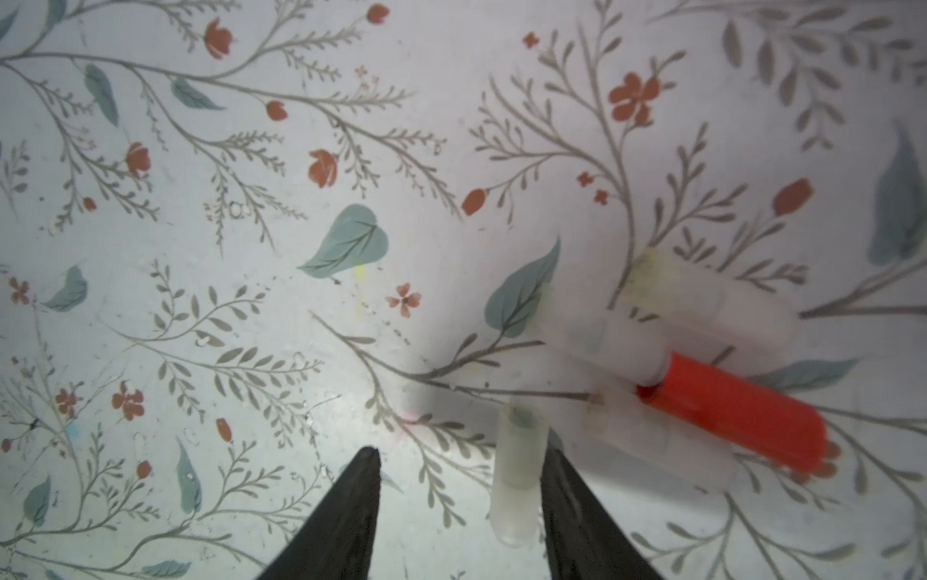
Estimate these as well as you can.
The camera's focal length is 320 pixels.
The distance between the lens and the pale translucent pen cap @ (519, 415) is 105mm.
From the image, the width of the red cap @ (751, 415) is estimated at 15mm.
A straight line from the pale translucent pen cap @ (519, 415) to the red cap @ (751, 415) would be 59mm long.
